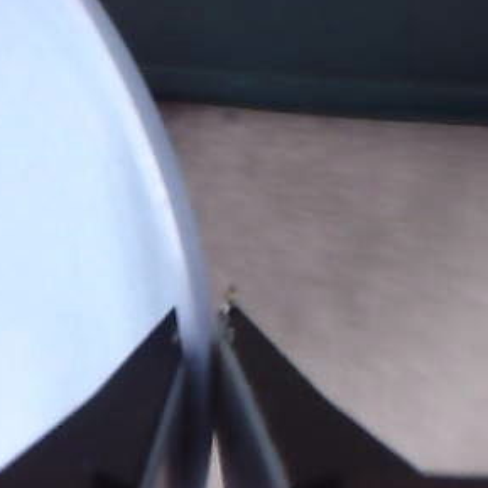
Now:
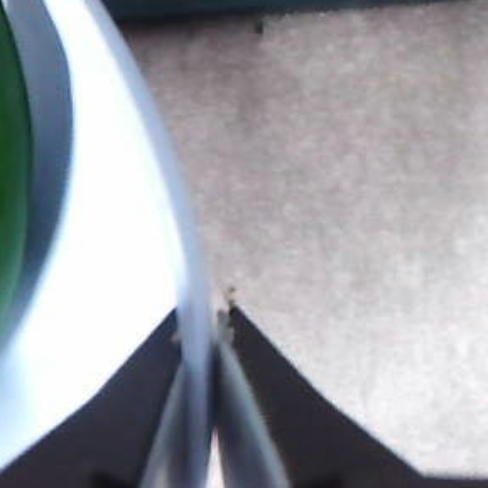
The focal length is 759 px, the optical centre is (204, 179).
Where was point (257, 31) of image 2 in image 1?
[229, 118]
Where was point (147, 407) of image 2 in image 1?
on the gripper
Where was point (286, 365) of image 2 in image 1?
on the gripper
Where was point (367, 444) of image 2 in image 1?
on the gripper
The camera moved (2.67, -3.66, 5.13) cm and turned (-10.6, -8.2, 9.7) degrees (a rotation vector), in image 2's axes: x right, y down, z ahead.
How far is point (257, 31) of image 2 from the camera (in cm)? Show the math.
Same point in image 1: (229, 118)
Lens distortion: small
With the camera's turn undone = (229, 118) rotated by (10.6, 8.2, -9.7) degrees = (318, -42)
Disparity in y = -42 - 31 = -73 px
Pixels from centre = -42 - 179 = -221 px
Depth = (focal length × move down - pixels from centre × move ahead) / disparity = (759 × (-3.66) - (-221) × 5.13) / (-73) = (-2777.94 - (-1133.73)) / (-73) = -1644.21 / (-73) = 22.5 cm
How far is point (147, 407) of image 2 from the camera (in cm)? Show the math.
Same point in image 1: it moves with the camera, so can't triangulate
Estimated depth ≈ 9.4 cm
